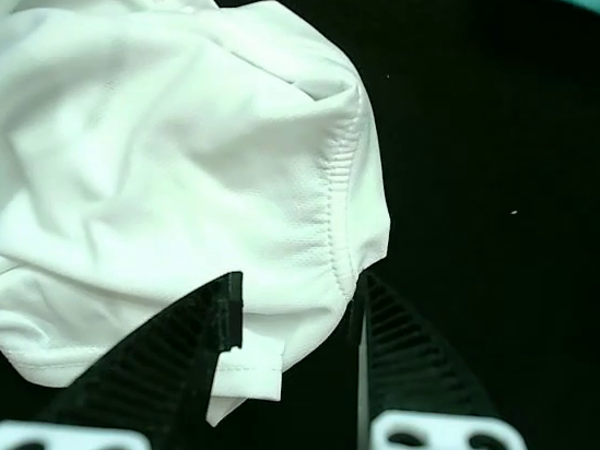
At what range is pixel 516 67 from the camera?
0.19 m

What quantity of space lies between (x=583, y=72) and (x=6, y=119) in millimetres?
208

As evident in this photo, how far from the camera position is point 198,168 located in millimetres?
174

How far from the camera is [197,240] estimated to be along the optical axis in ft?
0.59

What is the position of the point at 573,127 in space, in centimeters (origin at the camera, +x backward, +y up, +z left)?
(-18.9, 3.7, -10.4)

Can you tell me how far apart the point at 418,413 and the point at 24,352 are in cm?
16.0

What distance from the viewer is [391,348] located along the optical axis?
10.1 centimetres

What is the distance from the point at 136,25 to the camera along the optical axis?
0.542 feet

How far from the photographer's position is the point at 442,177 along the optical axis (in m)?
0.19

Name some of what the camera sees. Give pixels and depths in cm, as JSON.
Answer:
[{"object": "crumpled white shirt", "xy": [141, 161], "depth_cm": 17.1}]

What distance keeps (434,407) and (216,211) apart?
0.12m

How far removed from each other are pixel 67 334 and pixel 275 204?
3.65 inches

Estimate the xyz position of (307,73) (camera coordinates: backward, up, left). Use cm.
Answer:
(-17.2, 5.3, -0.3)

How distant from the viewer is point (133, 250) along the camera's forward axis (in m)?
0.17

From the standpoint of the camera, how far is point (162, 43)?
16.7 cm
